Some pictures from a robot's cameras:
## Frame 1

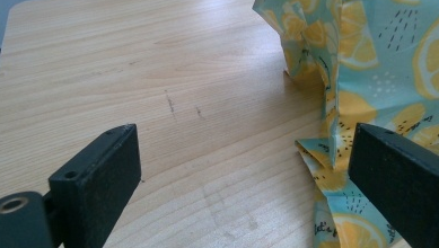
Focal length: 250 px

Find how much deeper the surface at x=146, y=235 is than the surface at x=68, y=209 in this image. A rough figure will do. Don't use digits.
Nine centimetres
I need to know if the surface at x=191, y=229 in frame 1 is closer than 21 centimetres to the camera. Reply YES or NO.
YES
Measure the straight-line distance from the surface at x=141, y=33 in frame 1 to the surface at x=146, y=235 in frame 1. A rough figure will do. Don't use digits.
Twenty-three centimetres
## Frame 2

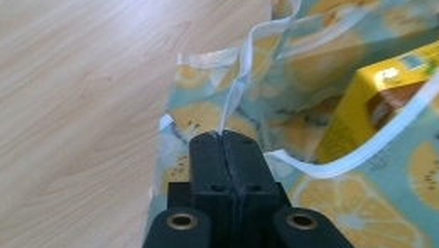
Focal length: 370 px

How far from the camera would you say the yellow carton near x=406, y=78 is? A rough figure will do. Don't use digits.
Nineteen centimetres
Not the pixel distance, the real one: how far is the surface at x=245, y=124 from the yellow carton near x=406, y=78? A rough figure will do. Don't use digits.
Eight centimetres
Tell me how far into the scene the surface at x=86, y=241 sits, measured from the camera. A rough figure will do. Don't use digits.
Twenty-four centimetres
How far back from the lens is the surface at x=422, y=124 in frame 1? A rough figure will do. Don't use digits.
Seventeen centimetres
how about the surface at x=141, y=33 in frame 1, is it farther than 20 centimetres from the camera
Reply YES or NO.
YES
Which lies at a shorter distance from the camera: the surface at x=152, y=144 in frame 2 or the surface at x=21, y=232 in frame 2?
The surface at x=21, y=232 in frame 2
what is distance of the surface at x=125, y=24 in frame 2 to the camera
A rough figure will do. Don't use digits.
Thirty-six centimetres
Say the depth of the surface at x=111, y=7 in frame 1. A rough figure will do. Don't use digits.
Thirty-three centimetres
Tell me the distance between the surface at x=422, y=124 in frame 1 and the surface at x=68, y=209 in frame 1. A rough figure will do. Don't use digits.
Twenty-one centimetres
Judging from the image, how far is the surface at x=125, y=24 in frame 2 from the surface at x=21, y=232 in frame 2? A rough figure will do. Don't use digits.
Twenty-two centimetres
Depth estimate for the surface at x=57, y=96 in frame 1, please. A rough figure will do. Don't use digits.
Twenty-two centimetres
